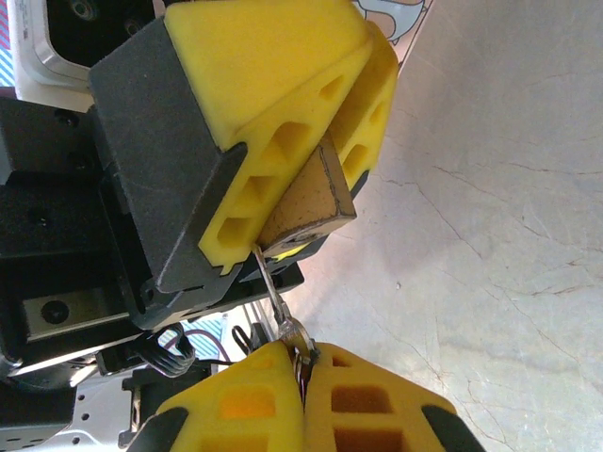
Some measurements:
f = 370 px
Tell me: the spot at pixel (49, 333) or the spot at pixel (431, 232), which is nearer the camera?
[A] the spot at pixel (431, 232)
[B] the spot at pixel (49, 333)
[B]
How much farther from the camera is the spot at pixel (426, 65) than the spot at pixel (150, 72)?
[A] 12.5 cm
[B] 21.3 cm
[A]
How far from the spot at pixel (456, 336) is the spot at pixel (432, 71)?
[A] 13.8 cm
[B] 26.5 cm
[A]
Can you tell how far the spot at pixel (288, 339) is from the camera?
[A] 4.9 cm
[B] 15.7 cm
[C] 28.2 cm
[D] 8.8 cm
[D]
